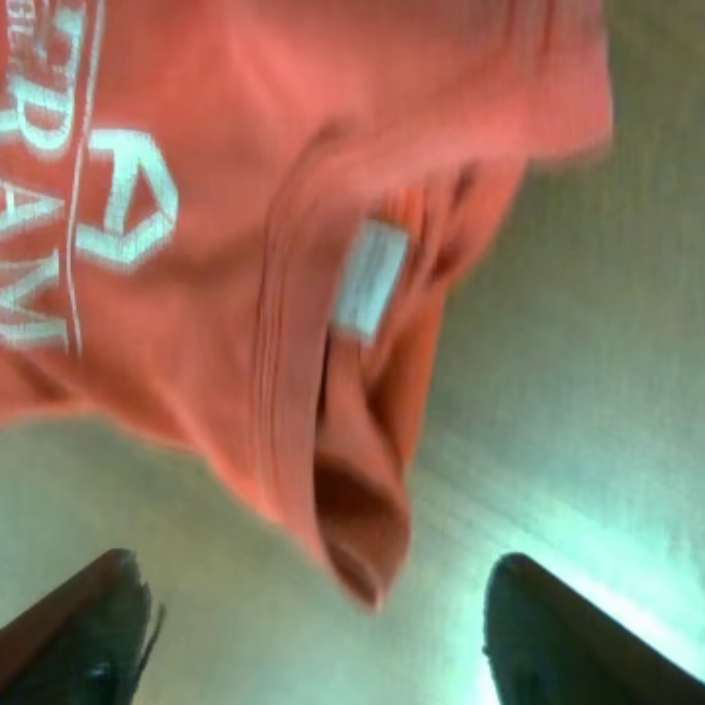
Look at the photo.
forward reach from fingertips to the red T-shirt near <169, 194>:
12 cm.
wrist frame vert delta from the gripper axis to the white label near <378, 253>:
Up by 2 cm.
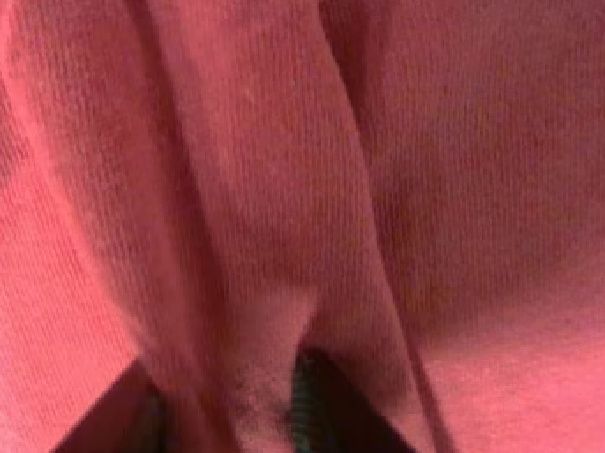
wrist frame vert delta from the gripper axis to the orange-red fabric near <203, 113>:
Up by 4 cm.
